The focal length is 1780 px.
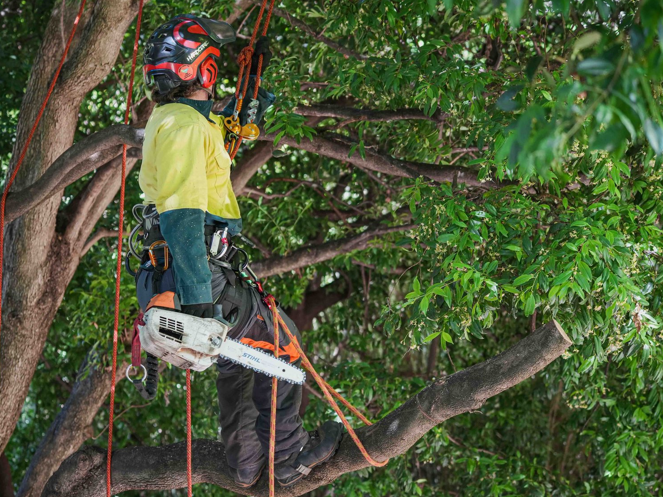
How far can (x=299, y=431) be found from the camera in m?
6.31

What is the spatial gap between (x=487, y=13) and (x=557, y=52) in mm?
3287

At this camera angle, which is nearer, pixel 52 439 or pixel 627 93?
pixel 627 93

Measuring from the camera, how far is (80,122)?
41.9 feet

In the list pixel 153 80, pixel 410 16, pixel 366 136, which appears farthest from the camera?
pixel 366 136

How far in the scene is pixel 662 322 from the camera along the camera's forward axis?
6.77 metres

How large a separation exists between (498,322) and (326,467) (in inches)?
245

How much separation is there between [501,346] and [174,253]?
697 cm

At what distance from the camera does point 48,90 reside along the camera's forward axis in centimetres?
873

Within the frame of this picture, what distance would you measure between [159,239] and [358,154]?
3.23m

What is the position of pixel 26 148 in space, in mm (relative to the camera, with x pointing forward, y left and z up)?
(8592, 1473, 482)

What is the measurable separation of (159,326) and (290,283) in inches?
251

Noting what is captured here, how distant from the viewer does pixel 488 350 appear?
12.4 m

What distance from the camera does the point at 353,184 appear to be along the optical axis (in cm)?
1224

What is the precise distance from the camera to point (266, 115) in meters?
7.85

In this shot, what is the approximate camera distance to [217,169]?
591 centimetres

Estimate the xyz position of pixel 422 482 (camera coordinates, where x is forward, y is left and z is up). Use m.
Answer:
(11.28, -0.57, -1.48)

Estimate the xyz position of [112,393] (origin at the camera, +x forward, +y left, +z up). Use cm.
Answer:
(676, 83, -55)

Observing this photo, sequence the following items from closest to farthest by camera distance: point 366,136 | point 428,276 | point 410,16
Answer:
point 410,16 < point 428,276 < point 366,136

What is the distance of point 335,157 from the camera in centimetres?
886

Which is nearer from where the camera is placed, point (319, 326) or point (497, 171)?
point (497, 171)

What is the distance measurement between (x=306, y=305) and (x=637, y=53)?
10336 mm

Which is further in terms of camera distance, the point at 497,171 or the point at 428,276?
the point at 428,276
